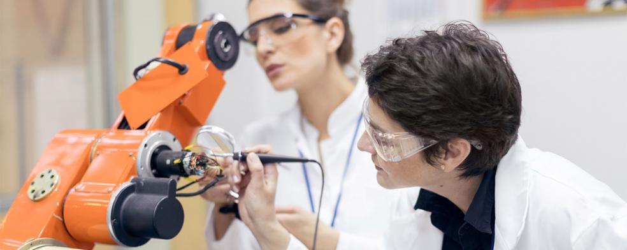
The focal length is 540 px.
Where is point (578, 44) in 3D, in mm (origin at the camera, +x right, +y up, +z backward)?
(987, 298, -2025)

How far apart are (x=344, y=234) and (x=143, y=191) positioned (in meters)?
0.61

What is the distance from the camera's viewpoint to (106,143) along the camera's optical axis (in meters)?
1.15

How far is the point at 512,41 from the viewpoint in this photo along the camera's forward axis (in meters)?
2.16

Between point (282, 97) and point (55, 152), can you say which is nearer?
point (55, 152)

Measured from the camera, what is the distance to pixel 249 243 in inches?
65.5

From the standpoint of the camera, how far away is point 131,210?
1.03m

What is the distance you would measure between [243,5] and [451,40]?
188 centimetres

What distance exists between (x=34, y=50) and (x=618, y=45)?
7.11ft

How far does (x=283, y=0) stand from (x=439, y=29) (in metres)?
0.69

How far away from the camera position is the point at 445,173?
116 centimetres

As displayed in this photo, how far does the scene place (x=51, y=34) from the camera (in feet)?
7.07

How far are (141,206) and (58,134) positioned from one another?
321 mm

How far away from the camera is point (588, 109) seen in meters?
2.01

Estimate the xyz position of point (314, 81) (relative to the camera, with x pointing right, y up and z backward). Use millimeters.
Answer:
(3, 140, -1765)

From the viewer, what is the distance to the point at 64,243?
42.4 inches

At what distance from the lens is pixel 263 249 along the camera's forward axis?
140cm

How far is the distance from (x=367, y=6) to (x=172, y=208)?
167 cm

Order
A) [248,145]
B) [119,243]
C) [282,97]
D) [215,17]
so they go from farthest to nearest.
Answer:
1. [282,97]
2. [248,145]
3. [215,17]
4. [119,243]

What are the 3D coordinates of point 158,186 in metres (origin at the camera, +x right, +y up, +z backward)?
(-0.30, -0.12, -1.06)

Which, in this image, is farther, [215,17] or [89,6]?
[89,6]

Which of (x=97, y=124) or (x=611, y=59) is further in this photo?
(x=97, y=124)

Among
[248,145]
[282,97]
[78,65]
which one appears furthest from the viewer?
[282,97]
